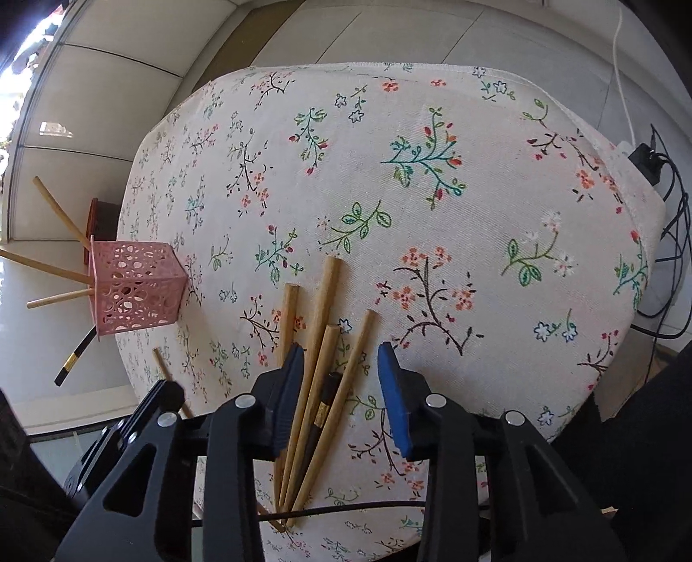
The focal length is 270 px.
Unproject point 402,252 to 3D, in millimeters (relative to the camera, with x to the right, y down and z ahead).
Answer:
(31, -17, 133)

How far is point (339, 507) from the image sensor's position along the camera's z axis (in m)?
0.156

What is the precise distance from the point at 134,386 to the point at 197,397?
340 mm

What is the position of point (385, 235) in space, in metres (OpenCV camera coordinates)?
(0.023, -0.026, 0.137)

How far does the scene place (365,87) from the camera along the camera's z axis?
0.135 metres

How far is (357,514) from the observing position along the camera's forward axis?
150 mm

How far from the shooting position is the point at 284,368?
0.101 meters

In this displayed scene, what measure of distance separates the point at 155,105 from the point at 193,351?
1.105 m

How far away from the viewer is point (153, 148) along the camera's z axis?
0.309 metres

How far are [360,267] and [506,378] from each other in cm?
9.7

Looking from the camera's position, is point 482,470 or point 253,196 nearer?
point 482,470

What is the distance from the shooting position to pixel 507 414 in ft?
0.215

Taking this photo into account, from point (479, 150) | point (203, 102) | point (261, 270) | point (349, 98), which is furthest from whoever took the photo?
point (203, 102)

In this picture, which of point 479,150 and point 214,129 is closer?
point 479,150

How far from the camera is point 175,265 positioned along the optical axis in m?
0.243

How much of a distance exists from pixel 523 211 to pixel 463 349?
0.073 metres

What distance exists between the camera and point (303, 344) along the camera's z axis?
6.57 inches
